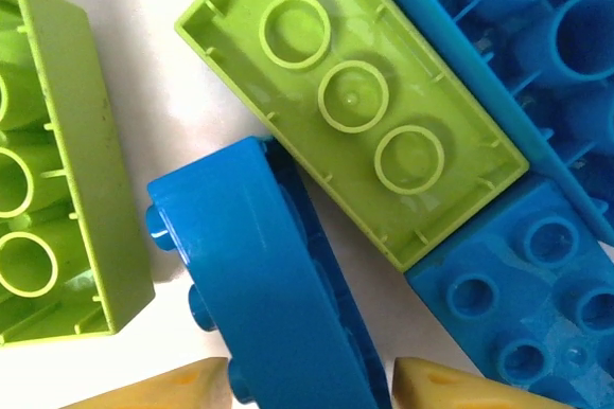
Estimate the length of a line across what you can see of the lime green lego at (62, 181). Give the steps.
True size ≈ 6.6 cm
Endpoints: (62, 0), (62, 337)
Size in pixels = 337 − 0 = 337 px
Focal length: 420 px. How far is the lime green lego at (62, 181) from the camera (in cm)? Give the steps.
Depth = focal length × true size ÷ size in pixels = 420 × 6.6 ÷ 337 = 8.2 cm
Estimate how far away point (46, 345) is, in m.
0.108
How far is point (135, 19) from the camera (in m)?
0.090
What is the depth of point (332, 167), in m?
0.082
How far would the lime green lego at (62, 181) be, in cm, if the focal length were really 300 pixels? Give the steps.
Depth = focal length × true size ÷ size in pixels = 300 × 6.6 ÷ 337 = 5.9 cm
